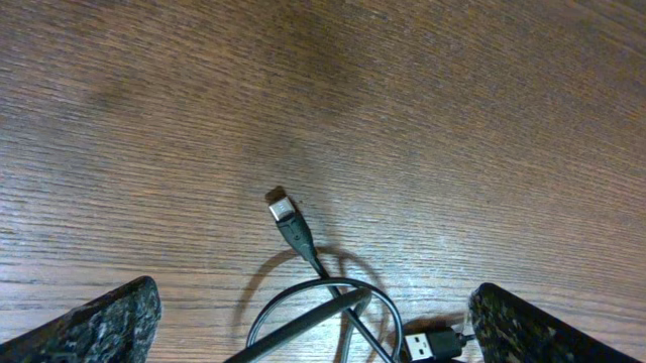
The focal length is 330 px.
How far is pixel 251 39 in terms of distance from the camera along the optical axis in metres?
0.108

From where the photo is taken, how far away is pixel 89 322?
0.067 metres

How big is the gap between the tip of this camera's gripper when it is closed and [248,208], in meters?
0.049

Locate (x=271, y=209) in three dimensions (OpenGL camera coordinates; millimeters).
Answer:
(-21, -11, -131)

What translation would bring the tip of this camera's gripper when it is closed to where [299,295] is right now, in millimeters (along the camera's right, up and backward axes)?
(-10, -18, -54)

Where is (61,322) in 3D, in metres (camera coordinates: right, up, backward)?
(-0.053, -0.028, -0.066)

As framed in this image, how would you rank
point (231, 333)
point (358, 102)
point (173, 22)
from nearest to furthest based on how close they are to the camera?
1. point (173, 22)
2. point (358, 102)
3. point (231, 333)

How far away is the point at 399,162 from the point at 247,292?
86mm

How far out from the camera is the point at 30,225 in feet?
0.361

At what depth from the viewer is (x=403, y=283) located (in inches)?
6.42

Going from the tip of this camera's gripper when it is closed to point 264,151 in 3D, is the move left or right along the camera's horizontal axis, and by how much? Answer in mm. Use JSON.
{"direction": "left", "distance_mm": 21}

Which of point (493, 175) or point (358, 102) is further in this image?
point (493, 175)

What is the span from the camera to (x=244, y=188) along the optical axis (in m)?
0.125

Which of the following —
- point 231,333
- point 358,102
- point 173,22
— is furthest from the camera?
point 231,333

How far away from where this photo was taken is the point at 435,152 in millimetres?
141

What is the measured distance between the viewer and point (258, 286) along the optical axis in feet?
0.466

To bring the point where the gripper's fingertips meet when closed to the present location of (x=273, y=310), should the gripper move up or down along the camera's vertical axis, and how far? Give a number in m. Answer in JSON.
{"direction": "down", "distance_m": 0.024}

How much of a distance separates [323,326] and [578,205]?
15.1 centimetres

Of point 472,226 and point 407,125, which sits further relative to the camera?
point 472,226

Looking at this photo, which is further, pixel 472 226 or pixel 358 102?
pixel 472 226

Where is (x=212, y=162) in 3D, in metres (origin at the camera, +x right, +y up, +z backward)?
(-0.040, 0.007, -0.118)

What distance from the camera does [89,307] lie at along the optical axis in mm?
72

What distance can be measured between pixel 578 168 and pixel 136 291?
0.200m

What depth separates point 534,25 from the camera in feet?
0.432

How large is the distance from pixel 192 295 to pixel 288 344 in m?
0.052

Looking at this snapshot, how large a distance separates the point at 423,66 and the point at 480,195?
0.228 ft

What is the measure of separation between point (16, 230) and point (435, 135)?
6.21 inches
